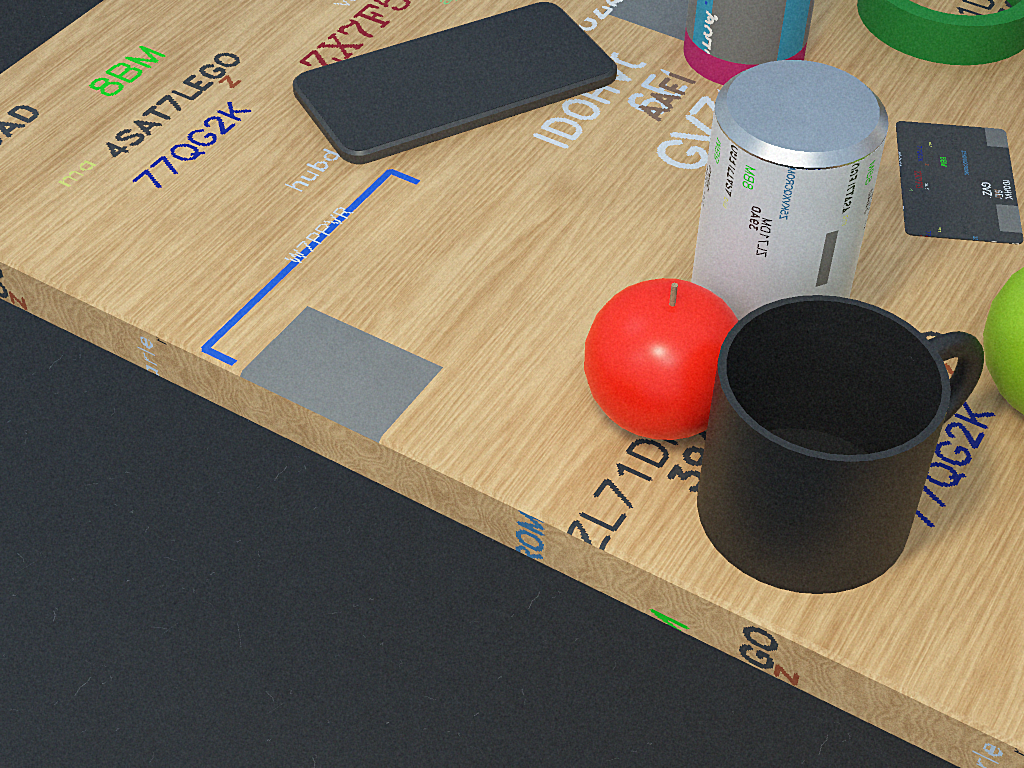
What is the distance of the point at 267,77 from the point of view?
2.751 feet

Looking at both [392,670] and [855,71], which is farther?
[392,670]

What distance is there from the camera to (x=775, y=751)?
1426mm

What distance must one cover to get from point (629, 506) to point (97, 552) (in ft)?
3.339

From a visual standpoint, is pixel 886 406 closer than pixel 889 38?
Yes

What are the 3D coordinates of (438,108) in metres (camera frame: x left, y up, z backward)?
(0.036, 0.135, -0.810)

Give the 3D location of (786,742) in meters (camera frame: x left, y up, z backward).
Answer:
(-0.238, -0.310, -1.433)

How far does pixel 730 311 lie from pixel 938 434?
104mm

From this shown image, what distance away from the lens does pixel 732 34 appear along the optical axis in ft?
2.685

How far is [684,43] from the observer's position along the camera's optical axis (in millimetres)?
858

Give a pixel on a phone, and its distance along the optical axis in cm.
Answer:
[452,81], 82.5 cm

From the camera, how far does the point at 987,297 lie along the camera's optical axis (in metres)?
0.736

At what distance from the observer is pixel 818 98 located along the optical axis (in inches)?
24.87

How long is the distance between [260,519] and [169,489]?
3.91 inches

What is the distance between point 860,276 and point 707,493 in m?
0.168

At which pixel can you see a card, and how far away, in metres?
[957,183], 0.789 metres

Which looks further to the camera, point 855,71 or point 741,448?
point 855,71

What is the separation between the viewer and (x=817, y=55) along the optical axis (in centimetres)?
86.1

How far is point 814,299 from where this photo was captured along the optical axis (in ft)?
2.041
